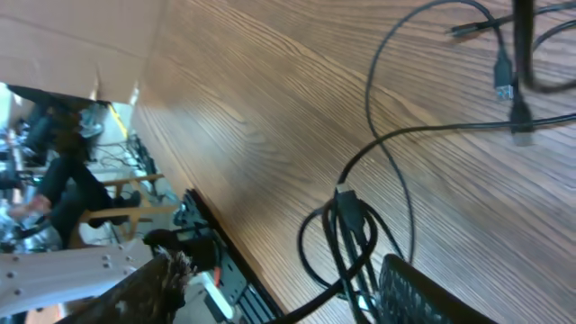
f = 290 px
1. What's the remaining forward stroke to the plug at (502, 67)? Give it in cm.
around 22.8 centimetres
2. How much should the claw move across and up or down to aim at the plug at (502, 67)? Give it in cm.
right 21.4 centimetres; up 3.7 centimetres
